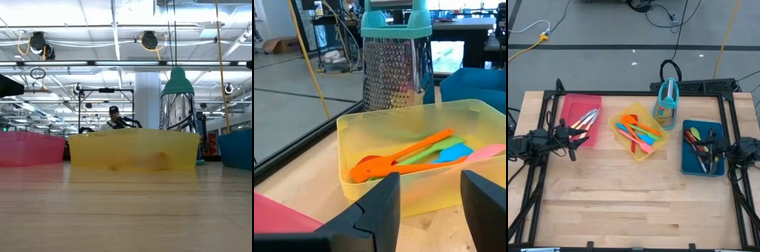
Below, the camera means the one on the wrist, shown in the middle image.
**Question:** What distance along the pointing axis separates the jaws from the spatulas at 423,142?
**Answer:** 11.1 inches

